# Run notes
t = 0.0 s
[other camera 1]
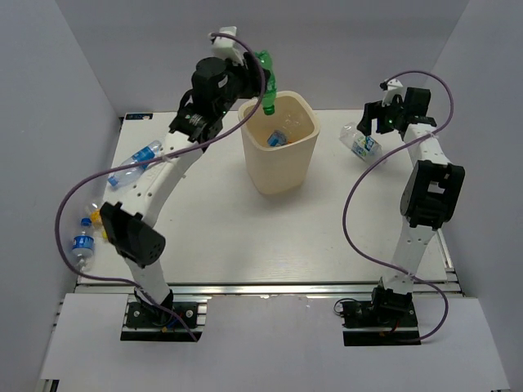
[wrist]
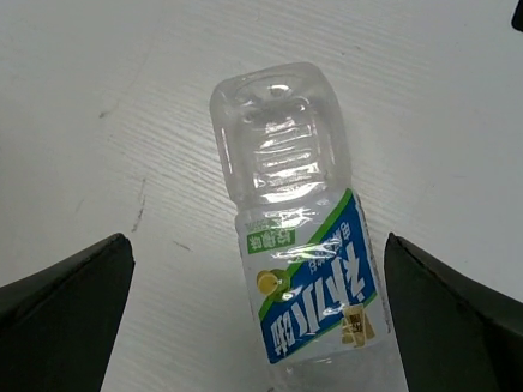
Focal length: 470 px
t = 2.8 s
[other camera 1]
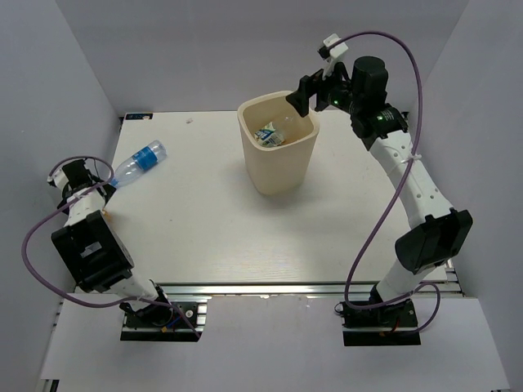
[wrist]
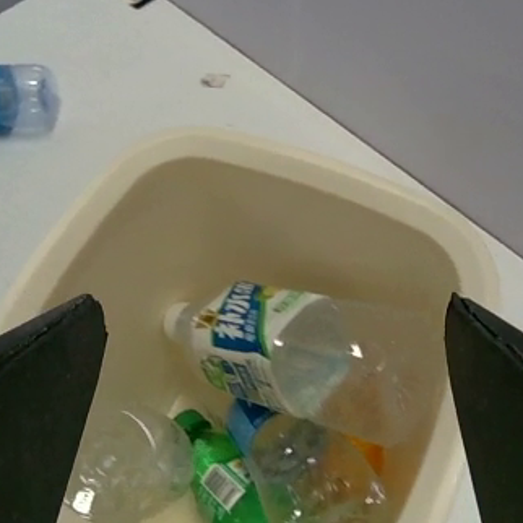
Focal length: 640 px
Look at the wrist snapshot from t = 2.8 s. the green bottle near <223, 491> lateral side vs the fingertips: Left
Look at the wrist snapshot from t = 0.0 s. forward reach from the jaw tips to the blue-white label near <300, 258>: 28mm
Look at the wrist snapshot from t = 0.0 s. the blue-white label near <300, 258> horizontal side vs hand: Right
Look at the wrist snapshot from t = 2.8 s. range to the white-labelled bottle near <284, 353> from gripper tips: 210mm
